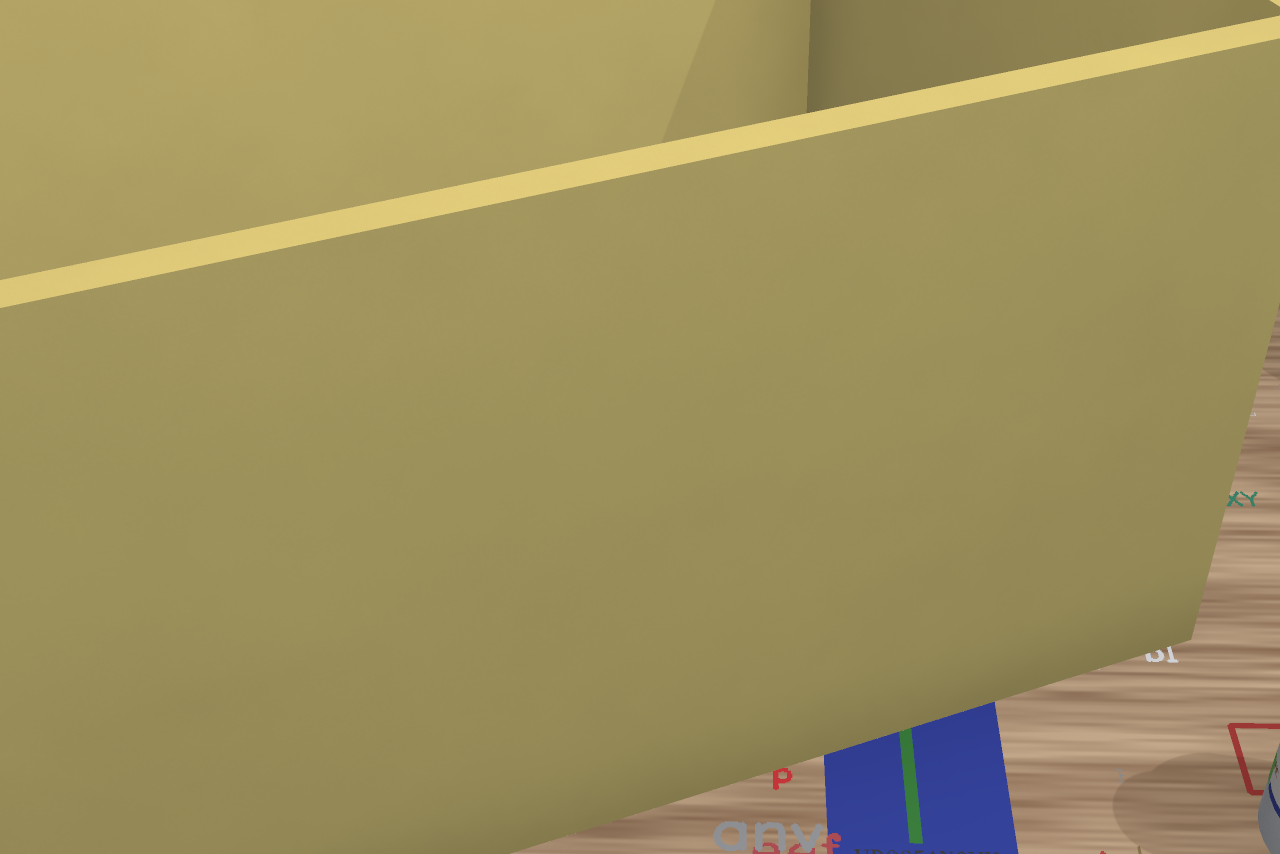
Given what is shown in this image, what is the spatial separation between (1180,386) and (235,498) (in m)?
0.264

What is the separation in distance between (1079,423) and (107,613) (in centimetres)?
26.3

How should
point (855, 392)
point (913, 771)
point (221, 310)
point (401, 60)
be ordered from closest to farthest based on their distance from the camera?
point (221, 310)
point (855, 392)
point (913, 771)
point (401, 60)

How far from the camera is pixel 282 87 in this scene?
0.624 m

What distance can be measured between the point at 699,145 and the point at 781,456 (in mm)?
95

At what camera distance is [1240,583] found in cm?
55.8

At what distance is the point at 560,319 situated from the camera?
1.215 ft

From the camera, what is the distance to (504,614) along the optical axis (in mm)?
421

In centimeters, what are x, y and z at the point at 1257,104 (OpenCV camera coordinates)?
(15.5, -8.1, 40.5)

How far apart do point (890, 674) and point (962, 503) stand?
0.066 metres

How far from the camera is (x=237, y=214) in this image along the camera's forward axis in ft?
2.129

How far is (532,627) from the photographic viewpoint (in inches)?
16.81

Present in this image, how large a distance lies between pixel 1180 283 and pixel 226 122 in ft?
1.206

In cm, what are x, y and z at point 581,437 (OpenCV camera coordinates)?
(-1.4, 0.3, 39.4)

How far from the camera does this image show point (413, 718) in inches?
17.00

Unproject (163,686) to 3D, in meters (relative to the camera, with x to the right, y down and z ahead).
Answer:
(-0.116, 0.063, 0.395)

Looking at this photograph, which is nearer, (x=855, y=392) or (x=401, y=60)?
(x=855, y=392)

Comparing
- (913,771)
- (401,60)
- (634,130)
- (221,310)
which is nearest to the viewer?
(221,310)

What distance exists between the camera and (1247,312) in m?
0.451

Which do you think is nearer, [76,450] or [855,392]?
[76,450]

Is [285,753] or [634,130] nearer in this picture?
[285,753]

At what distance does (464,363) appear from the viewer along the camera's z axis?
1.209 feet

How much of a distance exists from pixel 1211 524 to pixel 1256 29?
16.8 centimetres
